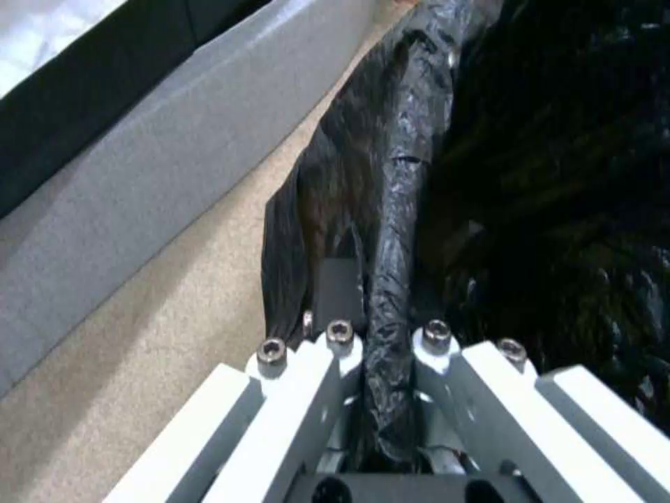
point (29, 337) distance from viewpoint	42.4cm
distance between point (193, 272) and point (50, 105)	24.5cm
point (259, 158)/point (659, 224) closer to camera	Point (659, 224)
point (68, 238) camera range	41.7cm
